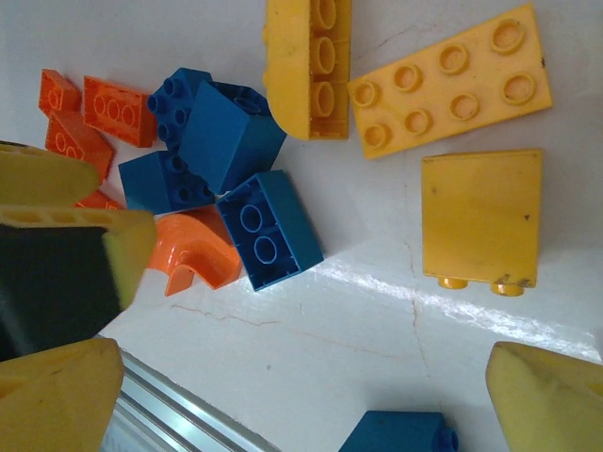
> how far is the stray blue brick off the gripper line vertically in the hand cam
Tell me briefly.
0.076 m down in the tool frame.
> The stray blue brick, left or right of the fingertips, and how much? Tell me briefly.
Maybe 0.039 m right.
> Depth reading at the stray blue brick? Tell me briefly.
Roughly 0.154 m from the viewpoint.
